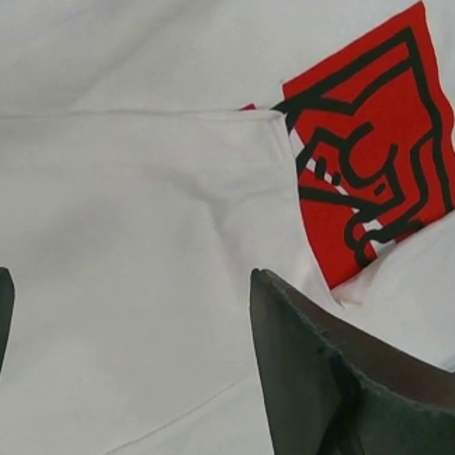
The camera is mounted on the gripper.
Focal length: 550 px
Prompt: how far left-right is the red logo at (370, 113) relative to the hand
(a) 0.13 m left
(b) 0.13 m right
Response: (b) 0.13 m right

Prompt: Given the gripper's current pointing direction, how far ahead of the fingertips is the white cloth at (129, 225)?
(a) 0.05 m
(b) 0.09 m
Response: (b) 0.09 m

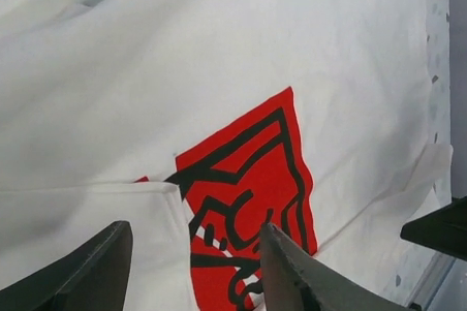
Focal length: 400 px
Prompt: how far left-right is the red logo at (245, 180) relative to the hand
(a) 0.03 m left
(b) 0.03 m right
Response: (b) 0.03 m right

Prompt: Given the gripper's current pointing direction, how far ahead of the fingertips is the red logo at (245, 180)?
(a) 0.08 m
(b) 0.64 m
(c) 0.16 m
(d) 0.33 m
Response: (a) 0.08 m

